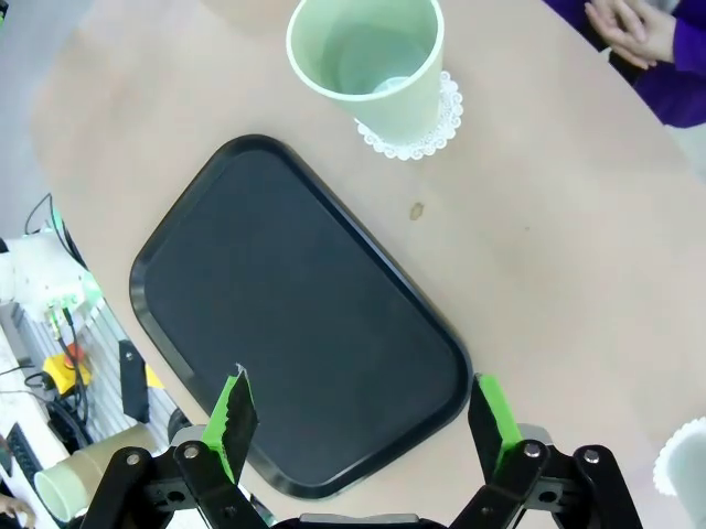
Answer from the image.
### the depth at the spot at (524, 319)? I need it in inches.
12.9in

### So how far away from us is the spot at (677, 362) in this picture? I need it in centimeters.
28.9cm

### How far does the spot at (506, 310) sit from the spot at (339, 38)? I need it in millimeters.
253mm

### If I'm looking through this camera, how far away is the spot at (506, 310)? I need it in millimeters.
330mm

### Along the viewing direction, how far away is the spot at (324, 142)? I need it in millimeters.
354mm

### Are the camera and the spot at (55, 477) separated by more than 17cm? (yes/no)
Yes

